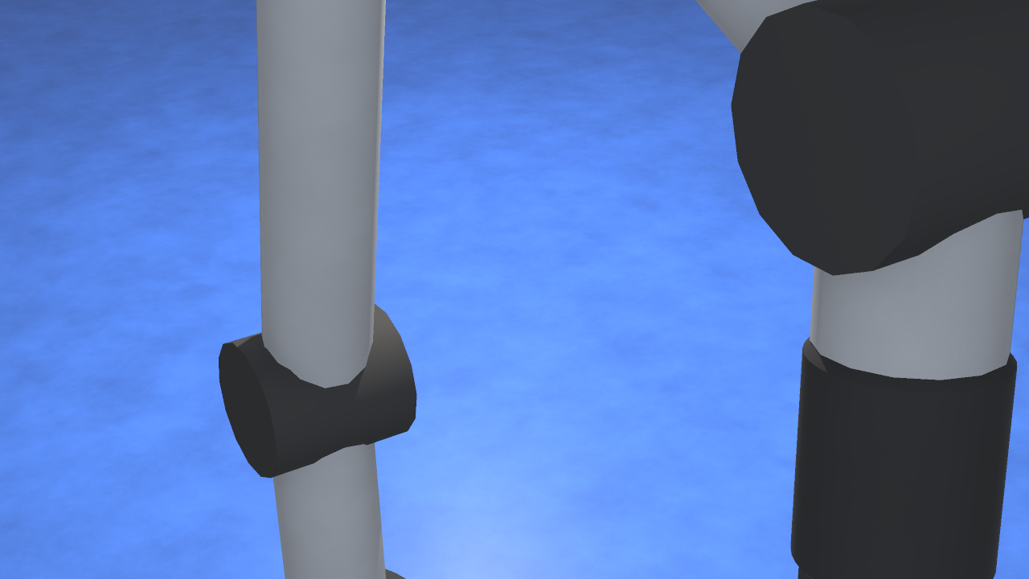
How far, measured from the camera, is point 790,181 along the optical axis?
0.445 metres

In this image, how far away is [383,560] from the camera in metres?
0.899

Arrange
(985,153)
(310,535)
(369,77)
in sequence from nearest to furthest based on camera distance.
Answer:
(985,153) → (369,77) → (310,535)

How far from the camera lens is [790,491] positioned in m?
1.075

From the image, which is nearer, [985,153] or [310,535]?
[985,153]

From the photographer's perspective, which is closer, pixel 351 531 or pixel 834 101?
pixel 834 101

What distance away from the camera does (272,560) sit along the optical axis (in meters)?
1.023

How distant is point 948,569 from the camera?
460 millimetres

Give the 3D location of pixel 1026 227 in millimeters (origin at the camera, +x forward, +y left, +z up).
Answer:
(1438, -462, 56)

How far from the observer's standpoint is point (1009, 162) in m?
0.418

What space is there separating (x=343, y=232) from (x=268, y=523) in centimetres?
36.0

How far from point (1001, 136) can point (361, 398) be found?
1.547 ft

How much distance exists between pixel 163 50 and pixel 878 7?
1670mm

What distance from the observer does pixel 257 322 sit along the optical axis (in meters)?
1.319

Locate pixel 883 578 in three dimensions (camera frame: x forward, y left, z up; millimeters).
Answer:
(461, -107, -84)

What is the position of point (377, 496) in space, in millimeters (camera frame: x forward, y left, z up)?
(879, 76, -114)

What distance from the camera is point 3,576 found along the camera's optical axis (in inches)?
40.04

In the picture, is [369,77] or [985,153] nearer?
[985,153]

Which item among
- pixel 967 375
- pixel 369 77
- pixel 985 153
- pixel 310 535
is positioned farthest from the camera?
pixel 310 535

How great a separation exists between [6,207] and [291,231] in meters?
0.885

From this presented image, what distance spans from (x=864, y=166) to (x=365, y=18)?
33.4cm

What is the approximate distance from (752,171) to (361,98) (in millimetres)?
302

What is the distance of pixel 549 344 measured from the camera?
127.0 cm
